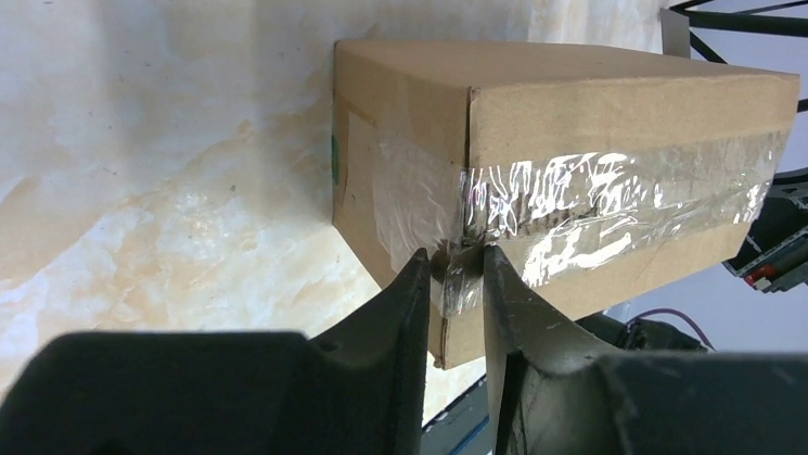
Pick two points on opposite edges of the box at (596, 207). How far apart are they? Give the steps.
Real span ≈ 21.6 cm
Endpoints: (334, 201), (758, 211)
Span in the image = √((758 − 334)² + (211 − 201)²) = 424 px
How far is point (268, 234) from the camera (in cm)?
21.6
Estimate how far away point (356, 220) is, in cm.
21.3
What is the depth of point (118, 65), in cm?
15.1
